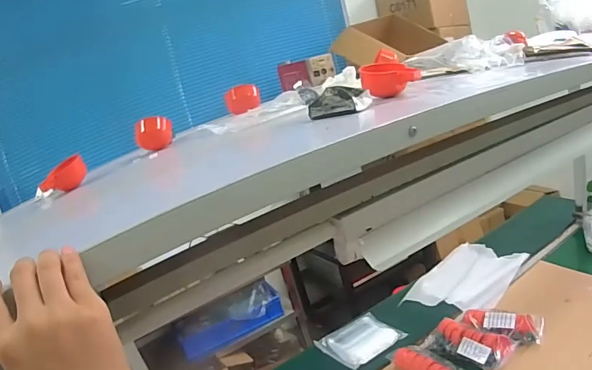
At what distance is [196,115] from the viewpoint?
265.0 cm

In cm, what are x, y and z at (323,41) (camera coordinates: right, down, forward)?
(15.8, -92.4, 290.5)

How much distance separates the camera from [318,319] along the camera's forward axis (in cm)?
281.4

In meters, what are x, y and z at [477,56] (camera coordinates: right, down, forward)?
(0.277, -0.212, 0.686)

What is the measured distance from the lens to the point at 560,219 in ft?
5.733

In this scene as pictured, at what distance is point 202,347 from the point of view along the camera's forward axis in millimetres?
2277

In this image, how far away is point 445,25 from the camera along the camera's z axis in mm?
2800

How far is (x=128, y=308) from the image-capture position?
37.8 centimetres

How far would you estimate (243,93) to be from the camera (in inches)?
33.49

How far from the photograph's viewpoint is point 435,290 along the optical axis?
1576 millimetres

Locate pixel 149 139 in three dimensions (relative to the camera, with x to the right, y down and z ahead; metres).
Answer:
(-0.239, -0.080, 0.744)

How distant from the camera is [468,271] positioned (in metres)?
1.616
